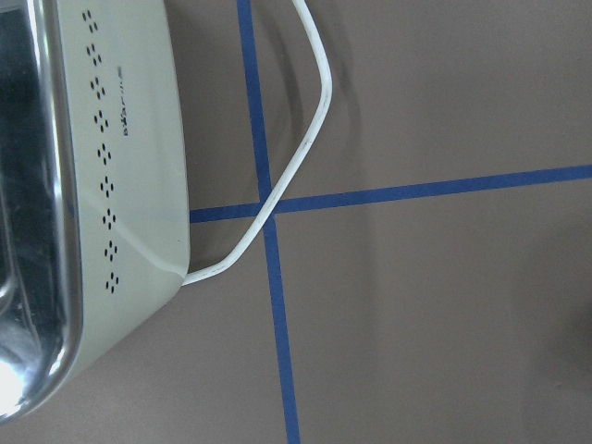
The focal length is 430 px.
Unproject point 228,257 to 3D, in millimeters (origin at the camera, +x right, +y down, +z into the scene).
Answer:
(-50, 25, 320)

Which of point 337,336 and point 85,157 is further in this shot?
point 337,336

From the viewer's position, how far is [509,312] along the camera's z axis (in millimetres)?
327

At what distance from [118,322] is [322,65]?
21.3 centimetres

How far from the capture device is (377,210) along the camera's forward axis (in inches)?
12.73

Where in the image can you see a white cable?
(296,157)

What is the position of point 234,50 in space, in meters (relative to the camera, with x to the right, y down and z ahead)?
(-0.045, -0.128, 0.317)

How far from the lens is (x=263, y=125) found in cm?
32.1

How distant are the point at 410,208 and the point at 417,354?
0.370 feet

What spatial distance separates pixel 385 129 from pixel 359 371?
185 millimetres

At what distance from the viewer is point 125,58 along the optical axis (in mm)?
208

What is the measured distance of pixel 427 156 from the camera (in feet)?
1.050

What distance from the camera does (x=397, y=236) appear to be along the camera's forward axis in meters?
0.324

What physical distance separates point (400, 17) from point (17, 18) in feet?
0.842

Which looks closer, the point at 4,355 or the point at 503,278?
the point at 4,355

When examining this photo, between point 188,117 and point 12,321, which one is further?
point 188,117

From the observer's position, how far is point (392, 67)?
1.037ft

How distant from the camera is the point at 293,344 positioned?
13.04 inches
